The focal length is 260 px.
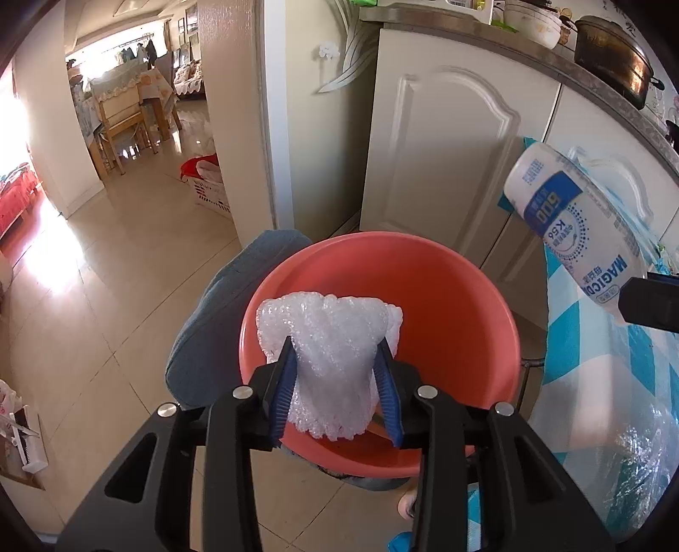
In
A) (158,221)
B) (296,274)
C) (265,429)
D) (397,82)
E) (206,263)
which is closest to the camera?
(265,429)

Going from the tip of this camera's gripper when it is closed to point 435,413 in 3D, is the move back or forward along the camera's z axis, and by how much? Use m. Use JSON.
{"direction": "back", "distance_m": 0.066}

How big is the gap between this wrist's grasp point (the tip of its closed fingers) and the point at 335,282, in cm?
13.5

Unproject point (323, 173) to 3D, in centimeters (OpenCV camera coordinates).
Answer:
(-3.5, -28.4, 67.3)

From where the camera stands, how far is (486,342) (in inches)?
8.41

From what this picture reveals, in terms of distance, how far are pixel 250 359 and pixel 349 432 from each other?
84mm

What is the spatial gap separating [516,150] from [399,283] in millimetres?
433

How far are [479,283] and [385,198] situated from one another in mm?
538

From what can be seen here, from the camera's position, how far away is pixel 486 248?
61.0cm

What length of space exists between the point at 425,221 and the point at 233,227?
75.8 centimetres

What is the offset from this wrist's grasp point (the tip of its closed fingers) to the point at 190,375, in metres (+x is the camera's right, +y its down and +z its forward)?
(-0.133, 0.055, 0.069)

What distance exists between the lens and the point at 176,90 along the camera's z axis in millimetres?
1710

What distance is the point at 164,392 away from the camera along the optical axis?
590 millimetres

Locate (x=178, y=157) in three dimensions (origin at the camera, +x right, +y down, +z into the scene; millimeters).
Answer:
(-1187, -901, 1550)

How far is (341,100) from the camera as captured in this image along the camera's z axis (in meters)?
0.56

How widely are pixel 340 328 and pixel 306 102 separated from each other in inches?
21.76

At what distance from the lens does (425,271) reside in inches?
10.06

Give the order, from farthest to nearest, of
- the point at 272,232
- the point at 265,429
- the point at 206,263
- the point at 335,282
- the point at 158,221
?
1. the point at 158,221
2. the point at 206,263
3. the point at 272,232
4. the point at 335,282
5. the point at 265,429

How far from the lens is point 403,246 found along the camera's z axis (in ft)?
0.82

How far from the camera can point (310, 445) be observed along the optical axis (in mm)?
126

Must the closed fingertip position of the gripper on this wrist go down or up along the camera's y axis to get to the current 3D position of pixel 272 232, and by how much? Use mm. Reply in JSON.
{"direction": "up", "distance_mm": 85}

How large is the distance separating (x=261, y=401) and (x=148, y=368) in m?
0.83

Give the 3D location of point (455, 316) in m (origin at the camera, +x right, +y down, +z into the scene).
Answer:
(0.127, 0.042, 0.255)

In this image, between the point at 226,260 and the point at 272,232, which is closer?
the point at 272,232

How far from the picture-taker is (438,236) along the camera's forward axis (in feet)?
2.25

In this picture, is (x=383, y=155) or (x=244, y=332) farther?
(x=383, y=155)

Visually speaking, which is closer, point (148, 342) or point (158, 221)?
point (148, 342)
